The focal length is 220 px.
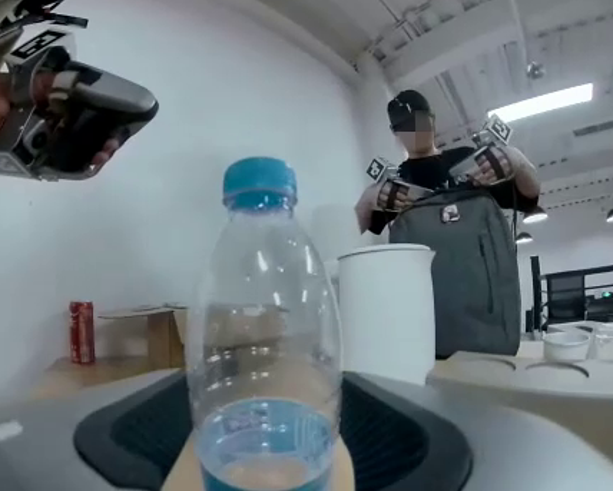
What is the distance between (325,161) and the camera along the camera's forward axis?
1.125m

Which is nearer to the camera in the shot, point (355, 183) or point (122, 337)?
point (122, 337)

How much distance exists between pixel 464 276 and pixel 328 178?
2.663ft

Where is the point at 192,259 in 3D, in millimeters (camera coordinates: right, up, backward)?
(-326, -37, -563)

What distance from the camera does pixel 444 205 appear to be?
54.1 centimetres

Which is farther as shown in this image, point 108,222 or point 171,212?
point 171,212

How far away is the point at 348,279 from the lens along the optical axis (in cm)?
28.9

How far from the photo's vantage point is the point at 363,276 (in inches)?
10.76

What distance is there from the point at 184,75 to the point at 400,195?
876mm

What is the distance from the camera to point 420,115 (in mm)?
724

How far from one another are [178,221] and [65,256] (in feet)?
1.050

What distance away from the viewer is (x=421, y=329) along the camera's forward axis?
0.253 meters

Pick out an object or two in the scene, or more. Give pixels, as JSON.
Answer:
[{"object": "clear plastic water bottle", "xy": [265, 394]}]

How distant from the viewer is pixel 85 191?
379 mm

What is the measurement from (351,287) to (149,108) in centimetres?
30.3

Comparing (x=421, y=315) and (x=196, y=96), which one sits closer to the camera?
(x=421, y=315)

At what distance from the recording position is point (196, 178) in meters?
0.618

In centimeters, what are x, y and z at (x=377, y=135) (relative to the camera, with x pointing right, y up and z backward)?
(51.5, 77.8, -147.7)
